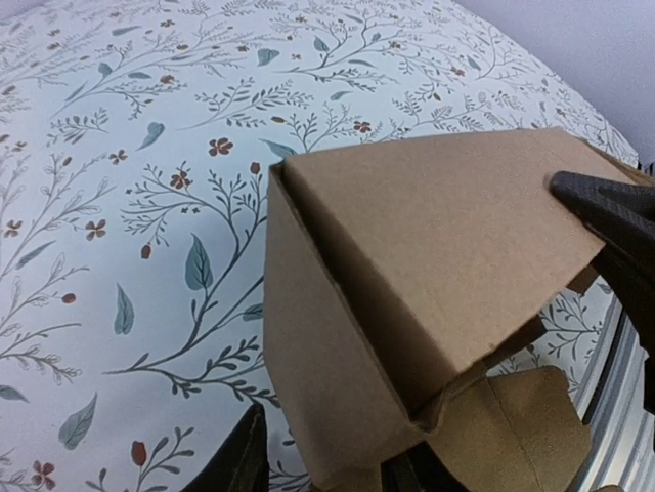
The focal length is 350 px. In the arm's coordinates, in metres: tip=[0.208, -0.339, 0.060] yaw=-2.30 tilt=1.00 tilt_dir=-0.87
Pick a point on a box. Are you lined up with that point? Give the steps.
Box: pixel (420, 253)
Spot straight below the gripper: (325, 421)
Offset right in the image ≈ 0.009 m
Offset up in the image ≈ 0.029 m
Image right, in the arm's axes = (cos(yaw), sin(yaw)) = (cos(-2.30), sin(-2.30)) = (-0.666, -0.746)
Image up, in the arm's axes = (-sin(yaw), cos(yaw)) = (0.746, -0.666)
Move = offset right × image right + offset up × image up = 0.009 × (-0.666, -0.746) + 0.029 × (0.746, -0.666) = (0.016, -0.026) m
Goal = tip + move = (0.208, -0.339) + (0.016, -0.026) = (0.224, -0.365) m
Length of the move = √(0.016² + (-0.026)²) = 0.031 m
Lined up (within 0.02 m)? 0.031 ≥ 0.02, so no
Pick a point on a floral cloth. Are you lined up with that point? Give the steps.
Floral cloth: pixel (148, 112)
Spot straight below the gripper: (325, 421)
Offset right in the image ≈ -0.117 m
Offset up in the image ≈ 0.190 m
Image right, in the arm's axes = (cos(yaw), sin(yaw)) = (cos(-2.30), sin(-2.30)) = (-0.666, -0.746)
Image up, in the arm's axes = (-sin(yaw), cos(yaw)) = (0.746, -0.666)
Move = offset right × image right + offset up × image up = -0.117 × (-0.666, -0.746) + 0.190 × (0.746, -0.666) = (0.220, -0.039) m
Goal = tip + move = (0.208, -0.339) + (0.220, -0.039) = (0.428, -0.378) m
Length of the move = √(0.220² + (-0.039)²) = 0.223 m
Lined up (within 0.02 m)? 0.223 ≥ 0.02, so no
